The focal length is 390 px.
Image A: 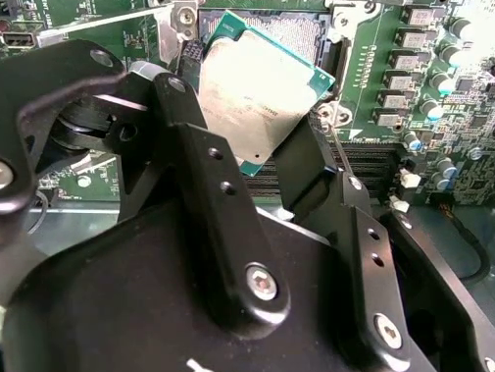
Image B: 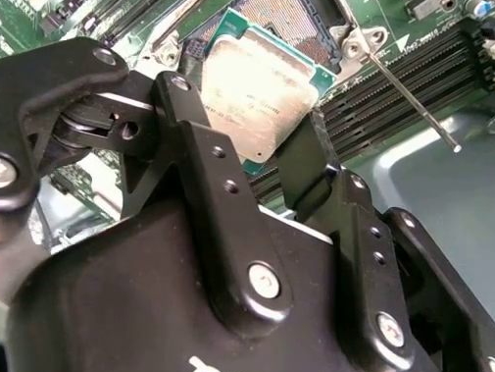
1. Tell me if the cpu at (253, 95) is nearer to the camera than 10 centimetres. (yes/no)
No.
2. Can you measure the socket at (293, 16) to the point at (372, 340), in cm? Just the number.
14.7
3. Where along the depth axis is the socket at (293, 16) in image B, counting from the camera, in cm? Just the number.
17.5
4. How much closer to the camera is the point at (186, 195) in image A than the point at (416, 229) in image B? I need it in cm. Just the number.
4.1
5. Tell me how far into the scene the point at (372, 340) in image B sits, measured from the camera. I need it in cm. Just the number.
7.2
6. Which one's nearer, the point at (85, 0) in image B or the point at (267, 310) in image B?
point at (267, 310) in image B
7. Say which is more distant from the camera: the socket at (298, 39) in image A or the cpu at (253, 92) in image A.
socket
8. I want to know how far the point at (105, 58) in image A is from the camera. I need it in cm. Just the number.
10.3
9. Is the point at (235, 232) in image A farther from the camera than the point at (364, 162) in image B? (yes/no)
No.
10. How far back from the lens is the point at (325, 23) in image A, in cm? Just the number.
17.8
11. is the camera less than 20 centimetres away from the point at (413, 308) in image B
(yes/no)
Yes.
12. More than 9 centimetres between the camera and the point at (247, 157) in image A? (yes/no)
Yes.
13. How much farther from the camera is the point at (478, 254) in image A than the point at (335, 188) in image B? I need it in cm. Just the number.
9.9
